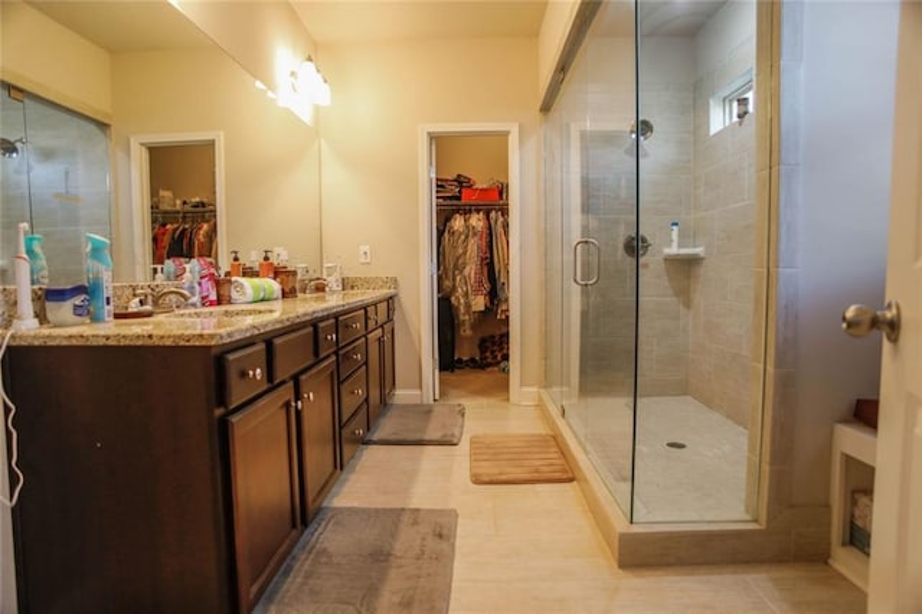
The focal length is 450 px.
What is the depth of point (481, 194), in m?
4.211
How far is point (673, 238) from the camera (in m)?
2.934
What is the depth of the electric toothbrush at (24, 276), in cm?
111.5
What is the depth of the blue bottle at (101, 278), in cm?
129.6
